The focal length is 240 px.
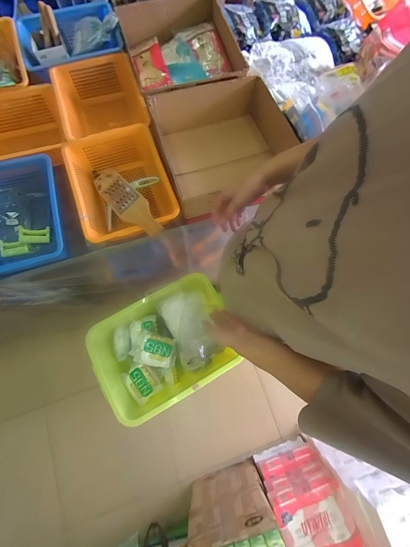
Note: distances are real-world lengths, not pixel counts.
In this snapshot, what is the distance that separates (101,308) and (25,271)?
50.3 centimetres

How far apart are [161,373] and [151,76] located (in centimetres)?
116.9

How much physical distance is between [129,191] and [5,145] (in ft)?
1.97

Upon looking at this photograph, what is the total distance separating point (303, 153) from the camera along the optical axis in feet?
1.49

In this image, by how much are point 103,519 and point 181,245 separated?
4.512ft

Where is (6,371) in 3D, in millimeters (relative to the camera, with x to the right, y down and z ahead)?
(-1074, 529, 1276)

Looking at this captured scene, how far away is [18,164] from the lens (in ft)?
2.42

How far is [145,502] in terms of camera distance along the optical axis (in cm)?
120.8

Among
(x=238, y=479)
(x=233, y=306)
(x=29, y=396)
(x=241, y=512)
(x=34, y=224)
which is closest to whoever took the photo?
(x=233, y=306)

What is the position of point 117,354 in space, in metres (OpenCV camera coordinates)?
(-0.339, 0.315, 0.918)

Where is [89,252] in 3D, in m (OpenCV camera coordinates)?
(-0.378, -0.068, 0.772)

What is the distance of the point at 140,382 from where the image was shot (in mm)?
888

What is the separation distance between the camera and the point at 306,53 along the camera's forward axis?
93.7cm

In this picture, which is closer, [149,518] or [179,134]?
[179,134]

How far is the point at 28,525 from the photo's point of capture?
1.12m

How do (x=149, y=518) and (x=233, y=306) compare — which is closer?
(x=233, y=306)

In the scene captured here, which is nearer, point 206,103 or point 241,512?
point 206,103

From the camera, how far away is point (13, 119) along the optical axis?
2.818 feet

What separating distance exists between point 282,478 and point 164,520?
62.5 cm

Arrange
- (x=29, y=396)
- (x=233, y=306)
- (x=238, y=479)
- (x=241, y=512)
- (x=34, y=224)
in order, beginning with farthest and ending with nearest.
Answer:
(x=29, y=396) > (x=238, y=479) > (x=241, y=512) > (x=34, y=224) > (x=233, y=306)

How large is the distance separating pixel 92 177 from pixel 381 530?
1534 millimetres

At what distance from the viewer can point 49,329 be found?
4.217 ft

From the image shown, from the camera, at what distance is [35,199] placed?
2.682 ft
